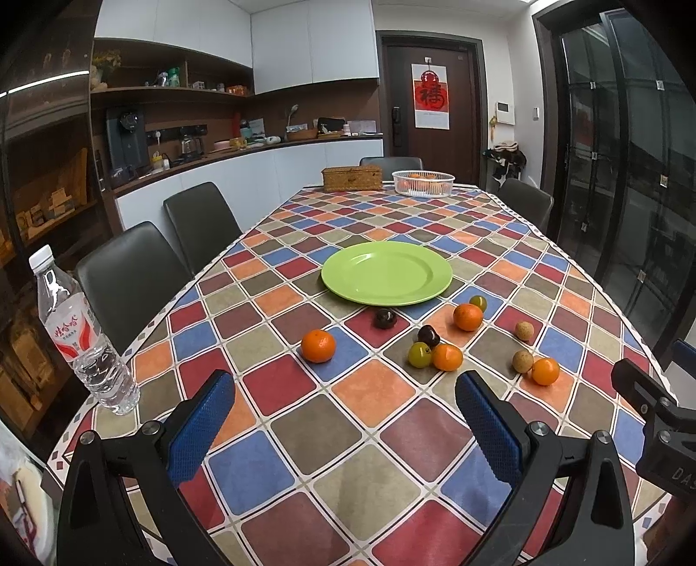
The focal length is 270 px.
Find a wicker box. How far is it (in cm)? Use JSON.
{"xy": [351, 177], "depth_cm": 105.6}
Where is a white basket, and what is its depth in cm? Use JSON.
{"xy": [423, 183], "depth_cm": 92.6}
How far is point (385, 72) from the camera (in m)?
1.80
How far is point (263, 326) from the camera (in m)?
0.37
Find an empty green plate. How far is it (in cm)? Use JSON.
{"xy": [386, 272], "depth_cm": 46.2}
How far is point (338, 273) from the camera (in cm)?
45.4
